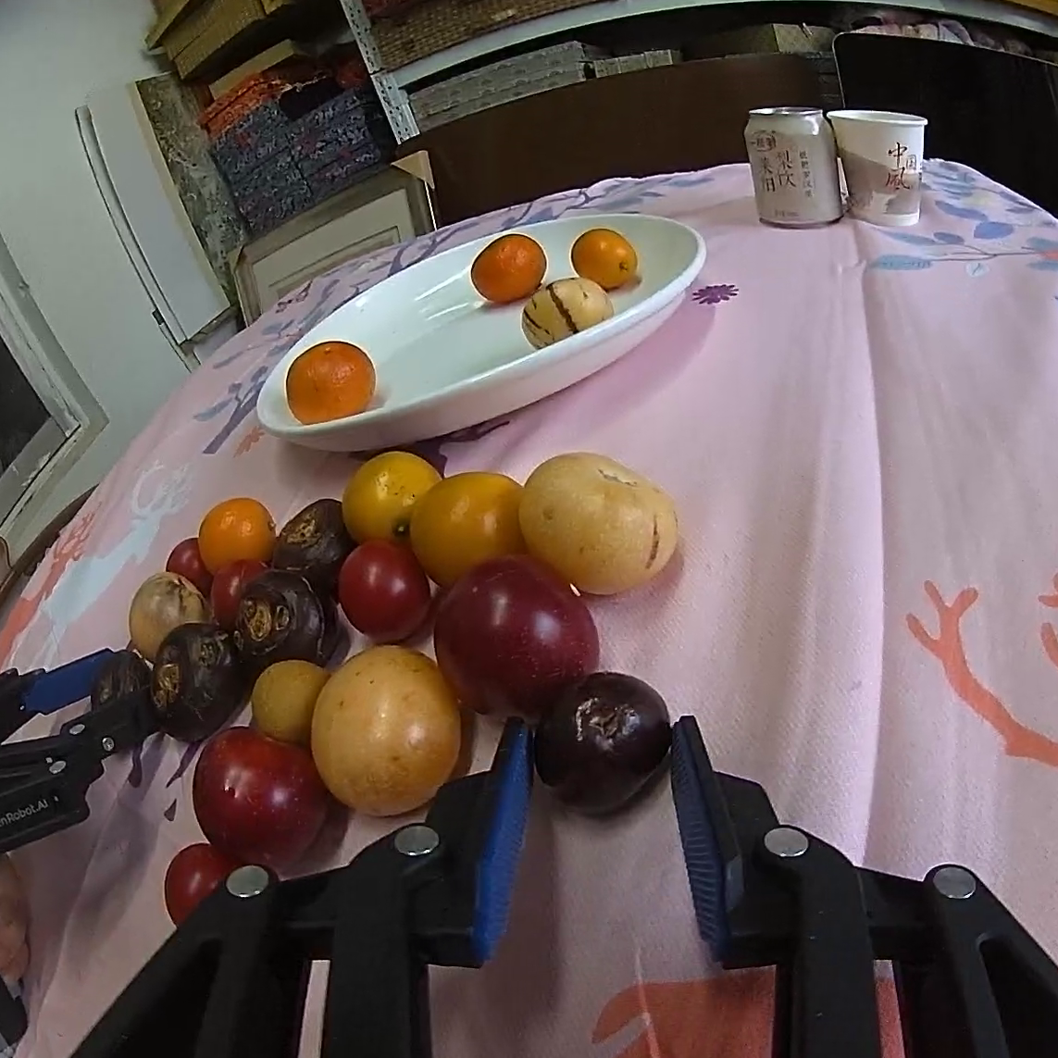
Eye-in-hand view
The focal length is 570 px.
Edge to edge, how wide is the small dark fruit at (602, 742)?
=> 26 mm.
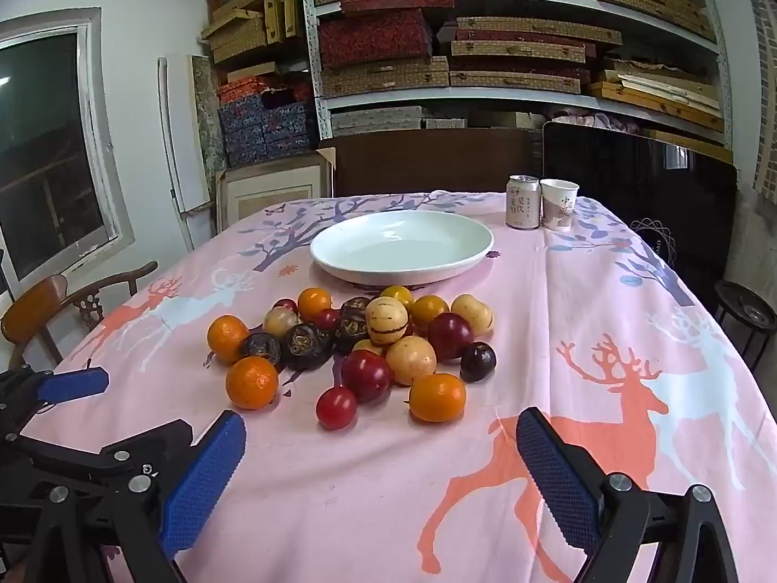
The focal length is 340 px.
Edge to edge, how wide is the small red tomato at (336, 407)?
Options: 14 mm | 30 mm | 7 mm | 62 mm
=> 30 mm
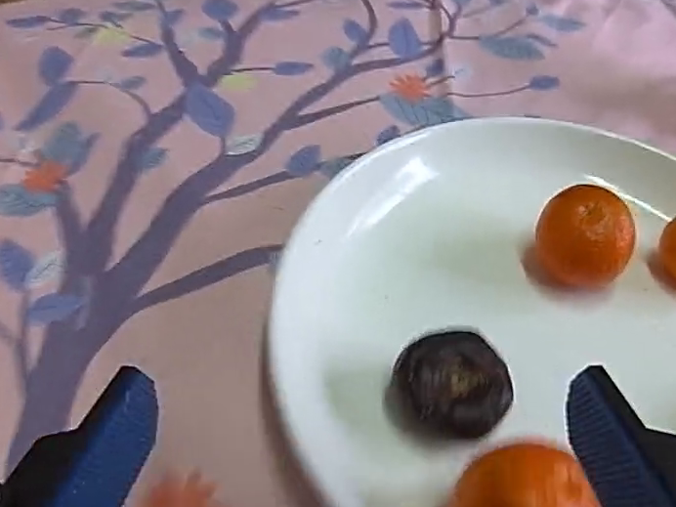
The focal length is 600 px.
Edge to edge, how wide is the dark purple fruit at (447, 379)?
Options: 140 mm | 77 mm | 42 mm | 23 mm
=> 42 mm
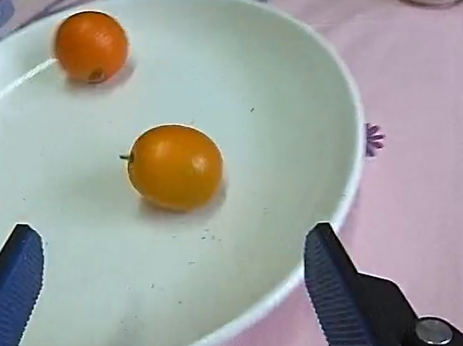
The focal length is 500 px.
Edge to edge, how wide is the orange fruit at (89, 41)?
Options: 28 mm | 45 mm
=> 45 mm
